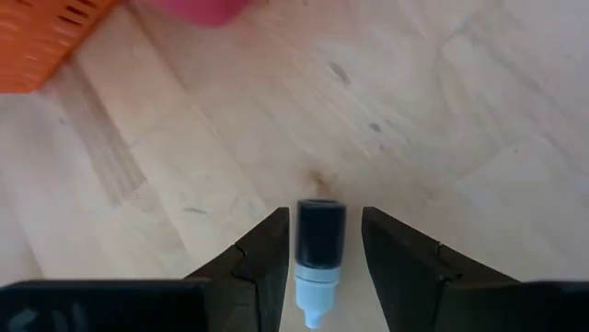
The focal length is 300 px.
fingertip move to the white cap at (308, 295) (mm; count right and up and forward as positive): (-6, -26, -11)
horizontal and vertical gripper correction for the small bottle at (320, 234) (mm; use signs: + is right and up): (-2, -4)
